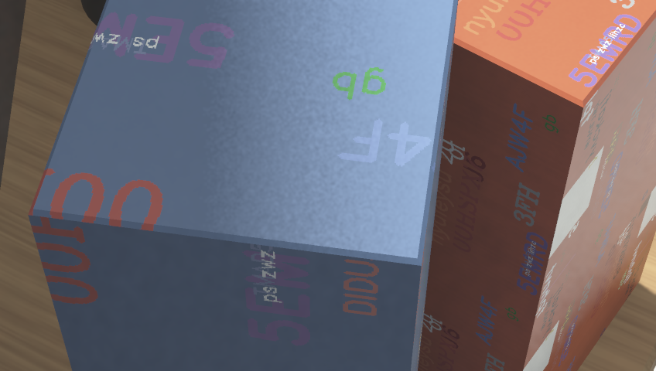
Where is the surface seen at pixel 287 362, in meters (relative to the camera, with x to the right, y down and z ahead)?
(-0.008, 0.033, 0.254)

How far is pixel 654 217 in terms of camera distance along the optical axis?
409 millimetres

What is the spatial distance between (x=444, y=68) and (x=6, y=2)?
0.280m

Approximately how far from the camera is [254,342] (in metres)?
0.250

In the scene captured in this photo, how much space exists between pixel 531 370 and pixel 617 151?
7.1 centimetres

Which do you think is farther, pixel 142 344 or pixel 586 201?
pixel 586 201

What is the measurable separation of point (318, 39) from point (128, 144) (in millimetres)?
42

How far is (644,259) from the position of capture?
43.1cm

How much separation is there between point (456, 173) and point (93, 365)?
94 millimetres

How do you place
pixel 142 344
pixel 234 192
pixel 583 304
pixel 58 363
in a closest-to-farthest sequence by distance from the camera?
pixel 234 192
pixel 142 344
pixel 583 304
pixel 58 363

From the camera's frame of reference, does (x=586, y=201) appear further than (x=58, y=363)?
No

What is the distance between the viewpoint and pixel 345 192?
0.757 ft

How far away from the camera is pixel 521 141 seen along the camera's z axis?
0.285m

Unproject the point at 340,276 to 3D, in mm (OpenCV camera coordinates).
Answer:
(2, 15, 229)

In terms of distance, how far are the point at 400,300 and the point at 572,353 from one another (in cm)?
18.1

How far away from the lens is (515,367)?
0.348 meters

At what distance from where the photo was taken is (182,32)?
0.834 feet

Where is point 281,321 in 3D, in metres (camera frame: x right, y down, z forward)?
(-0.008, 0.024, 0.243)

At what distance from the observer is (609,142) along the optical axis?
0.993 feet

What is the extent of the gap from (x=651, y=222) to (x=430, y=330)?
8.9 cm

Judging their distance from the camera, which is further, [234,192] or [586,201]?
[586,201]

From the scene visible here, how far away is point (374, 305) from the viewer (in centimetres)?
23.4

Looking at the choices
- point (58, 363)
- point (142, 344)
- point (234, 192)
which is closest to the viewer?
point (234, 192)
